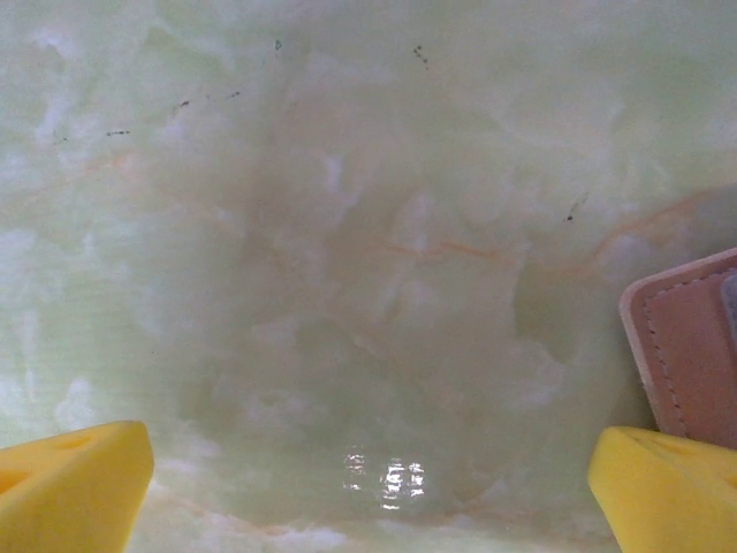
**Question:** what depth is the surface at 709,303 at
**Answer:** Around 8.2 centimeters

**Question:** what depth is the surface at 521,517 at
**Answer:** Around 9.6 centimeters

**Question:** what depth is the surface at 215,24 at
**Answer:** Around 9.3 centimeters

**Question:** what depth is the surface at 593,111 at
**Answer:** Around 8.4 centimeters

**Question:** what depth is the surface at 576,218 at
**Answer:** Around 8.7 centimeters

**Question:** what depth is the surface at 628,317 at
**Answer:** Around 8.8 centimeters

